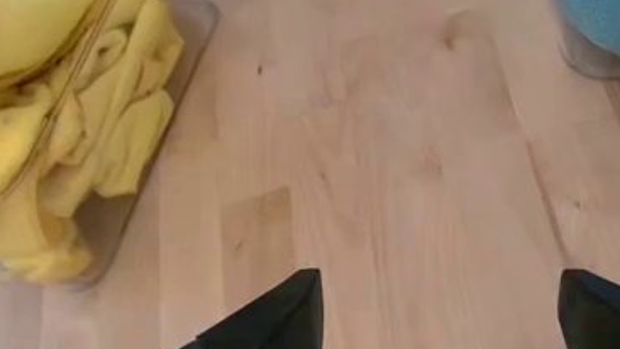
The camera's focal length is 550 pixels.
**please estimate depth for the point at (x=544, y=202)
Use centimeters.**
26.3 centimeters

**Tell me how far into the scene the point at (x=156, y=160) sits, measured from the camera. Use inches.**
15.6 inches

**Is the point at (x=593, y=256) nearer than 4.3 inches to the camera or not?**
No

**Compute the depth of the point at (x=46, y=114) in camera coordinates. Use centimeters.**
33.2 centimeters

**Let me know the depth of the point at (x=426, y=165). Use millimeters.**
301 millimeters

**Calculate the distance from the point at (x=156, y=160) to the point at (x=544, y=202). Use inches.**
10.2 inches

